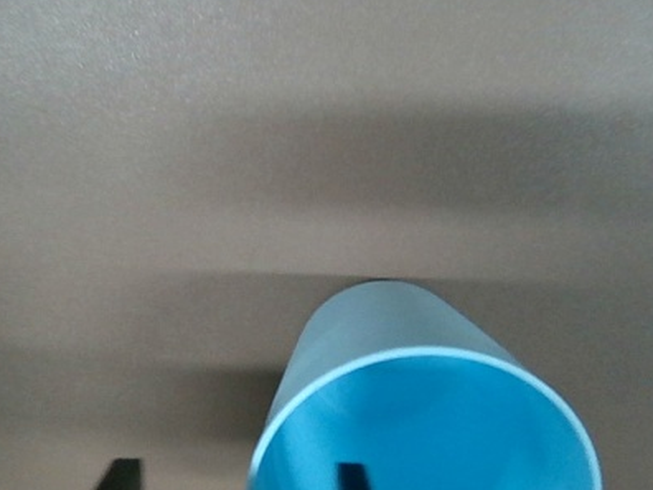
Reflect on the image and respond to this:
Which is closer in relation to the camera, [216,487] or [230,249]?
[230,249]

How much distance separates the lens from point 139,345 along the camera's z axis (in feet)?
0.711

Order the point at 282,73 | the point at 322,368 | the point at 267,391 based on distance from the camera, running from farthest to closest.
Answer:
the point at 267,391 → the point at 282,73 → the point at 322,368

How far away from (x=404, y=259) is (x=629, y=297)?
7.6 centimetres

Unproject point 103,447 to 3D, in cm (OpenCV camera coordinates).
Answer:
(-8.2, 7.5, 22.6)

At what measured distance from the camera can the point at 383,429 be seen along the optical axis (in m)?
0.222

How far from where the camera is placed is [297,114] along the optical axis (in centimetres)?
20.0

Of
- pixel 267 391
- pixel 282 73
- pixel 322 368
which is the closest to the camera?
pixel 322 368

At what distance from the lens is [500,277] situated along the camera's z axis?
0.215 meters

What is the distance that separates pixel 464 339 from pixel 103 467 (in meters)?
0.153

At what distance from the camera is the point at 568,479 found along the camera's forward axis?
149 millimetres

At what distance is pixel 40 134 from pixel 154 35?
4.8 cm

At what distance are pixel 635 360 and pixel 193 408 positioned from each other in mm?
154

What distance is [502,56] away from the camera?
0.652 feet

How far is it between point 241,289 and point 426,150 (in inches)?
2.94

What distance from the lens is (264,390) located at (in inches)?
8.74

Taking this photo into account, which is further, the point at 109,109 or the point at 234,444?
the point at 234,444

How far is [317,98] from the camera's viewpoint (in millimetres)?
199

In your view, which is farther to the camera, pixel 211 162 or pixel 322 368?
pixel 211 162

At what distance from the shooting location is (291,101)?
19.9cm

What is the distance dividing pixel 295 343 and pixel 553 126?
0.108m

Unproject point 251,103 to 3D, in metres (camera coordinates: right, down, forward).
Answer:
(-0.023, -0.044, 0.199)

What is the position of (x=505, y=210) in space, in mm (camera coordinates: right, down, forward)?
(57, -11, 210)
